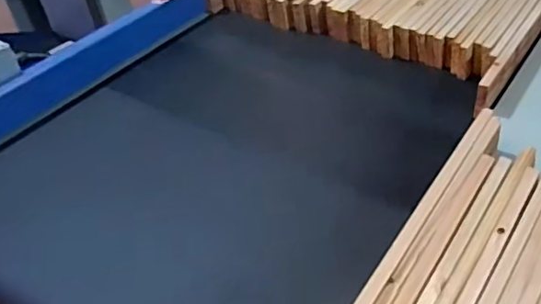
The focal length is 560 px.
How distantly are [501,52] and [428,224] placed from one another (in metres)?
0.355

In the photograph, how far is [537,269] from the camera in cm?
49.7

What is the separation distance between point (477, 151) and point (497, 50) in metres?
0.248

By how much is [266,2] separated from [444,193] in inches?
22.42

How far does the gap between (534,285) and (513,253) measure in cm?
3.6

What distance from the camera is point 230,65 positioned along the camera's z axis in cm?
99.4

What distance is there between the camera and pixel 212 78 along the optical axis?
38.55 inches

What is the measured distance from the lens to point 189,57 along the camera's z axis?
1.007 metres

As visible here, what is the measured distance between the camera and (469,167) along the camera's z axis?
599 millimetres

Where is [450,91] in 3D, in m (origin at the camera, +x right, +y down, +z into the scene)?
(0.280, -0.094, 0.838)

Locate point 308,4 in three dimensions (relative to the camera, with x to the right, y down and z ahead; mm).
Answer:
(68, -261, 975)

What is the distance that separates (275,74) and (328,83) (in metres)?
0.096

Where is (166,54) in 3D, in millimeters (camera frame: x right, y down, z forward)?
(-173, -172, 1011)

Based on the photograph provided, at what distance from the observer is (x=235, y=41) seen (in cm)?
102.5

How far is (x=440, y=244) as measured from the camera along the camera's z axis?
1.756ft

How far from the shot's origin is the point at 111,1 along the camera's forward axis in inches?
72.00

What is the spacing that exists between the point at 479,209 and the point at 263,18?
629mm

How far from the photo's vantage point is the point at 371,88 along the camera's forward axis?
2.999 feet
